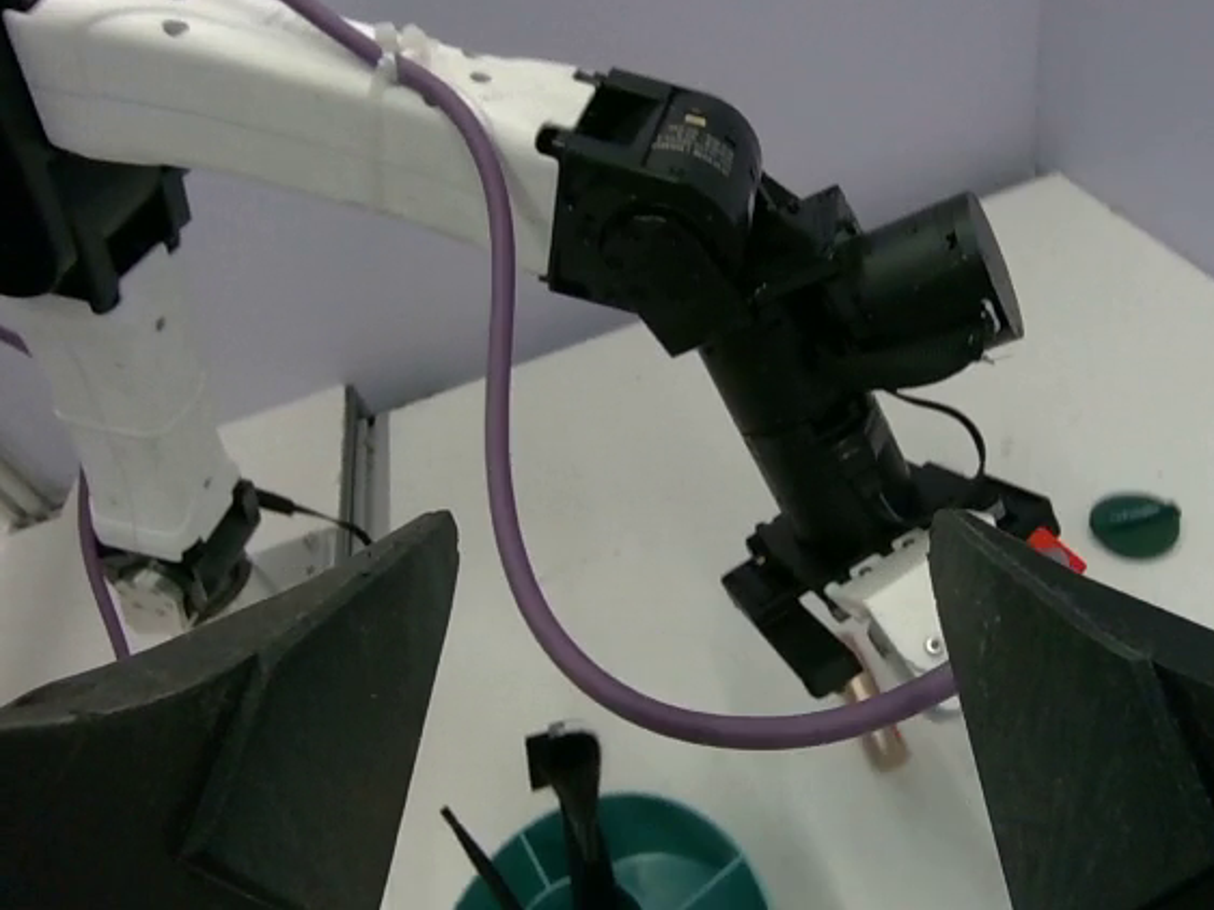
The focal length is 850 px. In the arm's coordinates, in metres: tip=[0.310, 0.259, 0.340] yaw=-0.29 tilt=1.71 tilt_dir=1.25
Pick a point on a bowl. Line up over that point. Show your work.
Bowl: pixel (645, 872)
Going straight down, the gripper lands: below the picture
Error right in the picture ≈ -0.087 m
Error up in the picture ≈ 0.069 m
Picture right, in the arm's axes = (cos(yaw), sin(yaw)) = (cos(-0.29), sin(-0.29)) = (0.958, -0.286)
Picture up, in the arm's axes = (-sin(yaw), cos(yaw)) = (0.286, 0.958)
Move = error right × picture right + error up × picture up = -0.087 × (0.958, -0.286) + 0.069 × (0.286, 0.958) = (-0.064, 0.091) m
Target = tip + move = (0.310, 0.259) + (-0.064, 0.091) = (0.246, 0.350) m
Length of the move = √((-0.064)² + 0.091²) = 0.111 m
Lined up already (within 0.02 m)? 0.111 ≥ 0.02, so no
